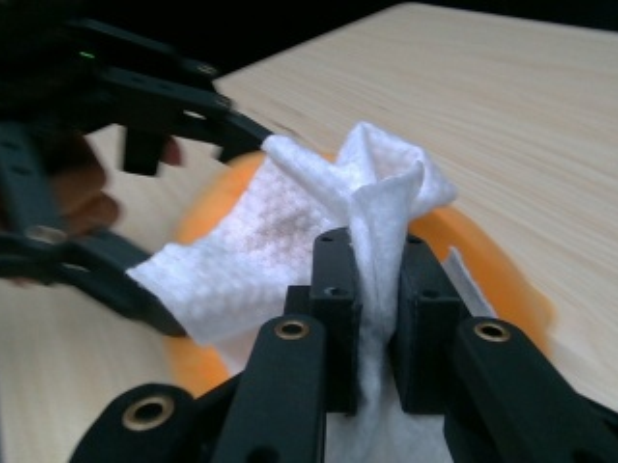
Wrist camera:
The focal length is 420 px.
what is distance of point (168, 296) to the camera
Answer in a sentence.
It's 9.2 centimeters away.

If I'm looking through this camera, how far away is the white wipe seen at (302, 232)? Answer in a sentence.
Its depth is about 12.1 centimeters.

Less than 20 centimeters between the lens and point (306, 209)? Return a boolean.
true

What is the Euclidean distance between the white wipe seen at (302, 232) and point (586, 43)? Tell me briefly.
45.6 centimeters or so.

Straight-line distance, point (184, 296) to point (306, 209)? Tell me briefly.
Just about 4.5 centimeters.

Need depth of point (586, 43) from the camera. Answer in a sentence.
It's about 41.8 centimeters away.

Between point (562, 132) and point (263, 257), what's the distance? Answer in a sentence.
The distance is about 29.4 centimeters.

